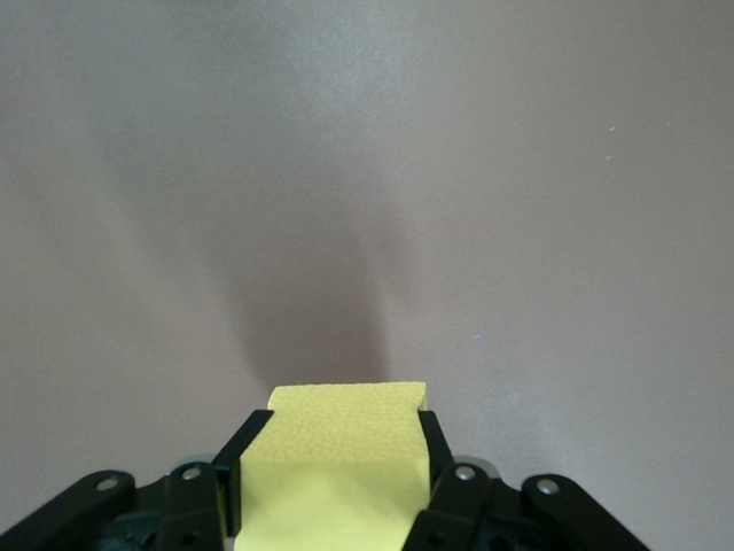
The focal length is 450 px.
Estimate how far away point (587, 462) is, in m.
0.24
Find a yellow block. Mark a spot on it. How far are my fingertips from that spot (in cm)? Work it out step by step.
Where the fingertips would meet: at (342, 448), depth: about 16.4 cm
Yellow block: at (337, 476), depth: about 12.7 cm
Forward = object depth - fingertip depth = 12.7 - 16.4 = -3.7 cm
Right of the fingertips: about 0.1 cm
Down from the fingertips: about -0.6 cm
Total distance = sqrt(forward^2 + right^2 + down^2) = sqrt((-3.7)^2 + 0.1^2 + (-0.6)^2) = 3.7 cm
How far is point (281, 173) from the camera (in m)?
0.24
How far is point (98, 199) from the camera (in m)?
0.24
